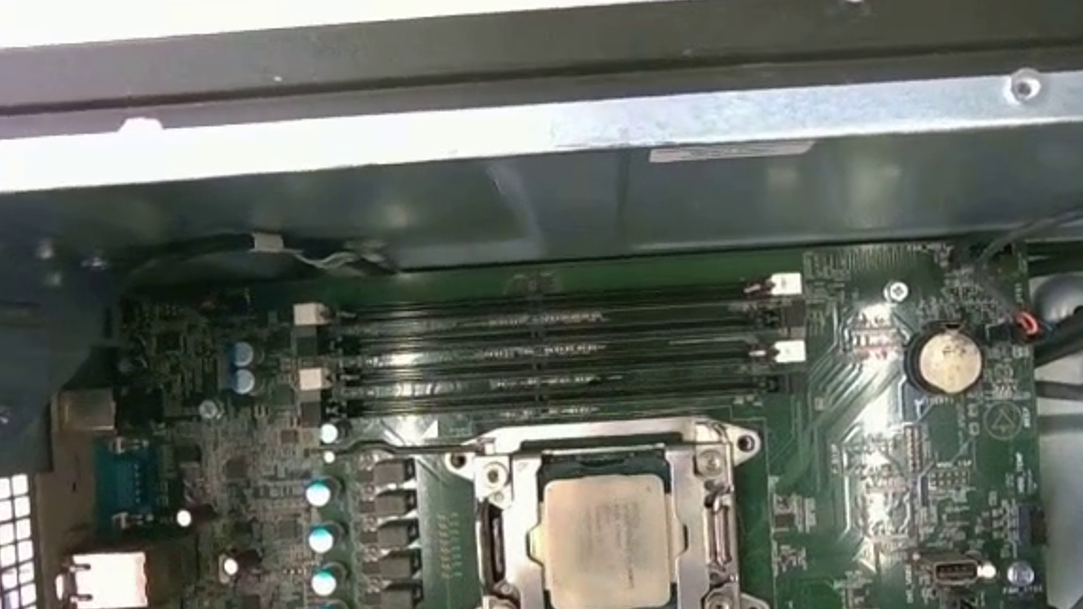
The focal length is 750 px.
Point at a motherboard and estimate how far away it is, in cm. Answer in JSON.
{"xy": [382, 491], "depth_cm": 24.3}
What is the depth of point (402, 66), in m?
0.10
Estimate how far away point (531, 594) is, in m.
0.24
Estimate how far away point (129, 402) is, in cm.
23.1
